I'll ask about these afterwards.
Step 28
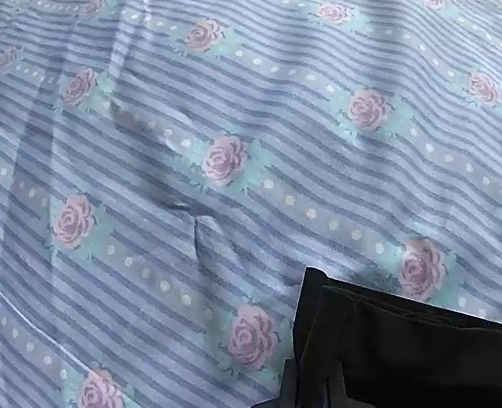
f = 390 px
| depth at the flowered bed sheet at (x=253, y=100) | 6.4 inches. |
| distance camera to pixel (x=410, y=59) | 6.6 inches. |
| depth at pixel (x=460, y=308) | 4.8 inches. |
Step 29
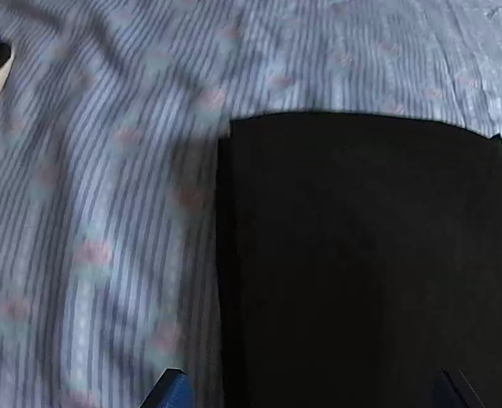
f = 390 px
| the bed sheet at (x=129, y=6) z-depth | 13.1 inches. |
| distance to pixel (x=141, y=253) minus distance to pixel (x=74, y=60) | -2.4 inches. |
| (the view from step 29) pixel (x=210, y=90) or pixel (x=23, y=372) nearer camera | Pixel (x=23, y=372). |
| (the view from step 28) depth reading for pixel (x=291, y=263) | 5.3 inches. |
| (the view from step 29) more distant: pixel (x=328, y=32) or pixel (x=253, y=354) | Pixel (x=328, y=32). |
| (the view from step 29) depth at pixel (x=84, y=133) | 10.2 inches. |
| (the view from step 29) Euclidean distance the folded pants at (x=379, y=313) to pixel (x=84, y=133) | 9.2 inches. |
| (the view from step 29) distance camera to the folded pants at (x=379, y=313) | 8.1 inches. |
